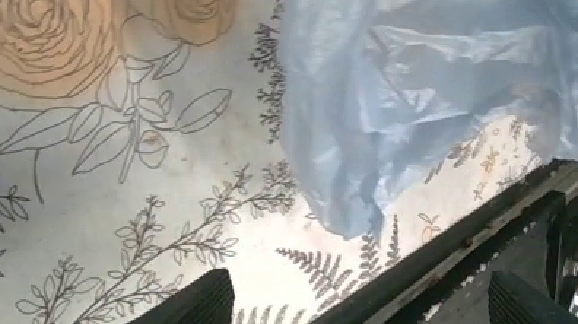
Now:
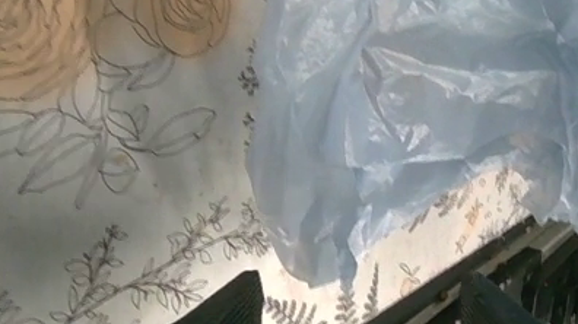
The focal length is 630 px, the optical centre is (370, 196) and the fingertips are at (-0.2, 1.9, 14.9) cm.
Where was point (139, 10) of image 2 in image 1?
[155, 10]
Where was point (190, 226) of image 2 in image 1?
[219, 192]
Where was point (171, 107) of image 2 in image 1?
[192, 90]
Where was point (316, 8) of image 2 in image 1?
[324, 3]
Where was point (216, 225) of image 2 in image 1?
[242, 189]
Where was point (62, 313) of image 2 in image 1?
[117, 271]
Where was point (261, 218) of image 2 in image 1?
[291, 182]
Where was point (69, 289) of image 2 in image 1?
[121, 252]
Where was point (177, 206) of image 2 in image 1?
[205, 176]
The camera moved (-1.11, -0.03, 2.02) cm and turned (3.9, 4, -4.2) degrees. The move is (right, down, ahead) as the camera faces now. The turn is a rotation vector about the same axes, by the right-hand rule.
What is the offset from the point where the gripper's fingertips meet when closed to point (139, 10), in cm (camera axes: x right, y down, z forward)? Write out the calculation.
In image 1: (155, 10)
Lens distortion: small
Without the rotation = (155, 10) rotated by (-3.9, -4, 4.2) degrees = (122, 35)
Disparity in y = 35 - 10 = 25 px
Pixels from centre = 35 - 196 = -161 px
Depth = (focal length × move down - pixels from centre × move ahead) / disparity = (630 × (-0.03) - (-161) × 2.02) / 25 = (-18.9 - (-325.22)) / 25 = 306.32 / 25 = 12.3 cm
Right of the camera = (x - centre x) × depth / focal length = (139 - 370) × 12.3 / 630 = -4.5 cm
Down from the camera = (y - centre y) × depth / focal length = (10 - 196) × 12.3 / 630 = -3.6 cm
Offset = (right, down, depth) - fingertips = (-4.5, -3.6, 12.3) - (-0.2, 1.9, 14.9) = (-4.3, -5.5, -2.6) cm
Between the fingers? no
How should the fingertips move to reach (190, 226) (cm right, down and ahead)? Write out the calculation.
In image 1: (219, 192)
Lens distortion: small
Without the rotation = (219, 192) rotated by (-3.9, -4, 4.2) degrees = (171, 222)
Disparity in x = 171 - 190 = -19 px
Pixels from centre = 171 - 370 = -199 px
Depth = (focal length × move right - pixels from centre × move ahead) / disparity = (630 × (-1.11) - (-199) × 2.02) / (-19) = (-699.3 - (-401.98)) / (-19) = -297.32 / (-19) = 15.6 cm
Right of the camera = (x - centre x) × depth / focal length = (190 - 370) × 15.6 / 630 = -4.5 cm
Down from the camera = (y - centre y) × depth / focal length = (226 - 196) × 15.6 / 630 = 0.7 cm
Offset = (right, down, depth) - fingertips = (-4.5, 0.7, 15.6) - (-0.2, 1.9, 14.9) = (-4.3, -1.2, 0.7) cm
Between the fingers? maybe
